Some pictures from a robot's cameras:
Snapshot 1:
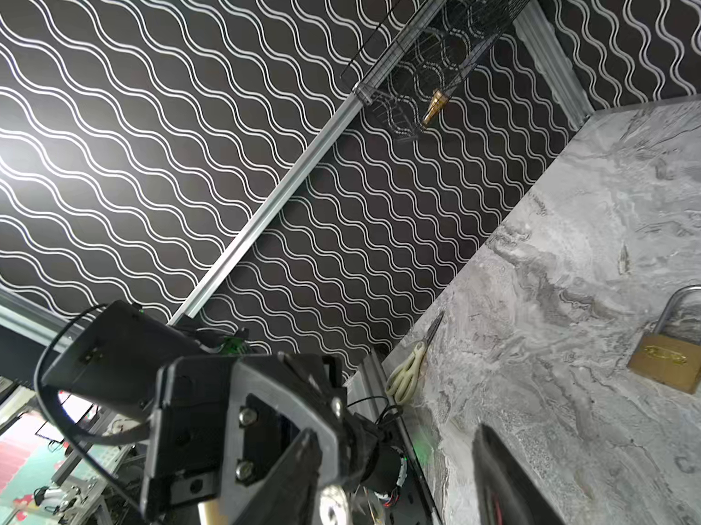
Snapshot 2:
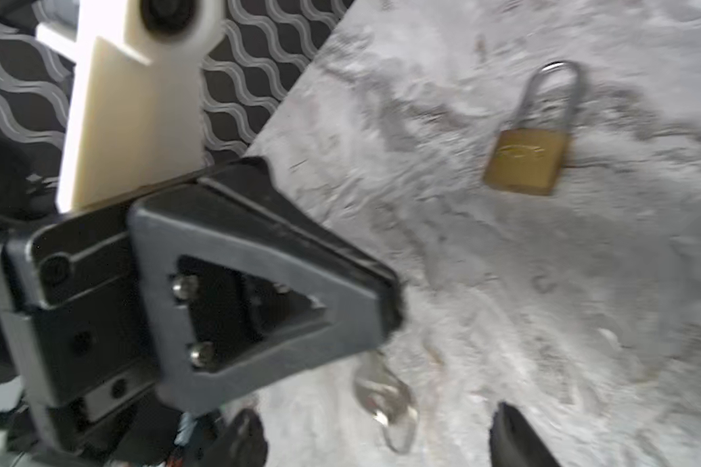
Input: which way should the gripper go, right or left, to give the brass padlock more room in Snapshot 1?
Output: left
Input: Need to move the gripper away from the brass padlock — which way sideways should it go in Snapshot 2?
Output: left
